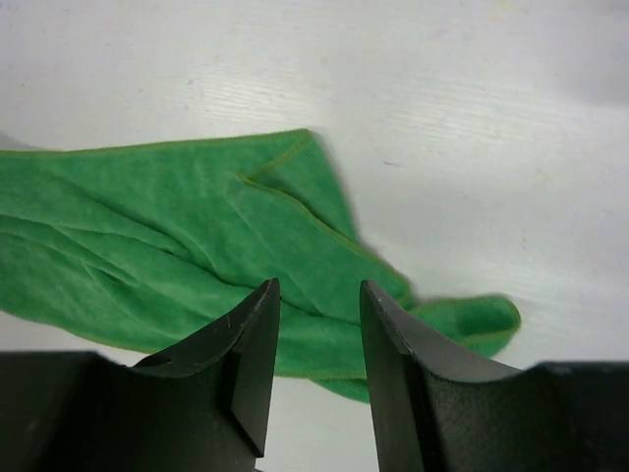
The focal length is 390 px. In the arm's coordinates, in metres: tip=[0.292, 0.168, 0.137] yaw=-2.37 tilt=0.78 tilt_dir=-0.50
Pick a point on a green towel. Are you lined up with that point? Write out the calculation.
Green towel: pixel (132, 245)
Spot straight below the gripper: (371, 243)
Offset right in the image ≈ -0.188 m
Offset up in the image ≈ -0.008 m
Image right, in the arm's axes = (cos(yaw), sin(yaw)) = (cos(-2.37), sin(-2.37)) = (-0.717, -0.697)
Image up, in the arm's axes = (-sin(yaw), cos(yaw)) = (0.697, -0.717)
Move = offset right * image right + offset up * image up = -0.188 * (-0.717, -0.697) + (-0.008) * (0.697, -0.717) = (0.129, 0.137) m
New position = tip + move = (0.292, 0.168) + (0.129, 0.137) = (0.421, 0.305) m
Distance to move = sqrt(0.129^2 + 0.137^2) = 0.188 m
Lined up (within 0.02 m)? 0.188 >= 0.02, so no
